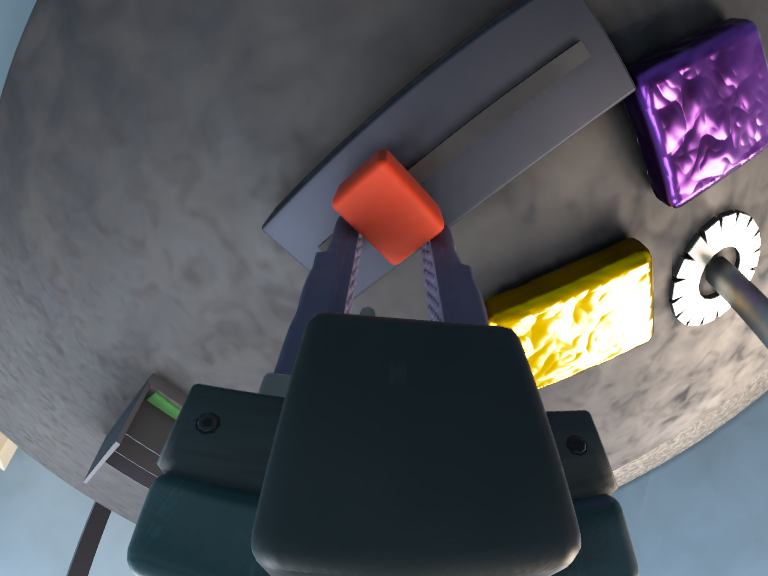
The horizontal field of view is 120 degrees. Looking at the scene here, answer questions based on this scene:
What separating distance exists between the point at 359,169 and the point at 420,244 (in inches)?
1.52

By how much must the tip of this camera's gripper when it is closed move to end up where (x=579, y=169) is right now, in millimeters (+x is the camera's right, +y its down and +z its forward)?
(99, -38, 2)

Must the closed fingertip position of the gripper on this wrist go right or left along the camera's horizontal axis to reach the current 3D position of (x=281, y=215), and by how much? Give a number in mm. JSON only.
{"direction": "left", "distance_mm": 51}

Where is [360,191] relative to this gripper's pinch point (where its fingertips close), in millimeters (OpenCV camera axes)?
(-13, -11, -35)

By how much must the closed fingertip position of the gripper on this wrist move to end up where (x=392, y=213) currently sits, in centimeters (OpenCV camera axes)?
(-0.1, -0.4, -3.0)

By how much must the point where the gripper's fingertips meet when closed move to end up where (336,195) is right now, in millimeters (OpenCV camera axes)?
(-22, -11, -30)

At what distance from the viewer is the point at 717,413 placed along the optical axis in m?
1.580

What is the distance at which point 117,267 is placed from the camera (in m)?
0.210

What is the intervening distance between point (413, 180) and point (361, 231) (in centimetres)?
3.0

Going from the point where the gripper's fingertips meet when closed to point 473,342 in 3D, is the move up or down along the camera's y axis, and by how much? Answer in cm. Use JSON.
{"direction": "down", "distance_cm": 3.2}

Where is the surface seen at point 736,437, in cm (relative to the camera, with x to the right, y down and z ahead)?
(242.5, 102.8, 153.8)

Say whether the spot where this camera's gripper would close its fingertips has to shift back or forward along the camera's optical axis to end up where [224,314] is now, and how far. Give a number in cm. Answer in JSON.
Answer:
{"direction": "forward", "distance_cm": 6.3}

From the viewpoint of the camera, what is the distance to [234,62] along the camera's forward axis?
14.3cm

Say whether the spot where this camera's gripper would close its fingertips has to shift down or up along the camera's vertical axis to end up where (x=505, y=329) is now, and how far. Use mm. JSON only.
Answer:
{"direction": "down", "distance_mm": 31}

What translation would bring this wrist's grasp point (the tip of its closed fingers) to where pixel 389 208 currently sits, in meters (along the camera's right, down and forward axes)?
(-0.002, -0.005, -0.031)

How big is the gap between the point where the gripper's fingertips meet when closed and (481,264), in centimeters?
6.4

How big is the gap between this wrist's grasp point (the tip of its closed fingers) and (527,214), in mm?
77

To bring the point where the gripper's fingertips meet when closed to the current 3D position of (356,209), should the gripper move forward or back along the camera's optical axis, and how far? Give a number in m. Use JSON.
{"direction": "back", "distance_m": 0.031}

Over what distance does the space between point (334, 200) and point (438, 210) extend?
43mm

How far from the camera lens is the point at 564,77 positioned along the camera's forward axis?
122 millimetres
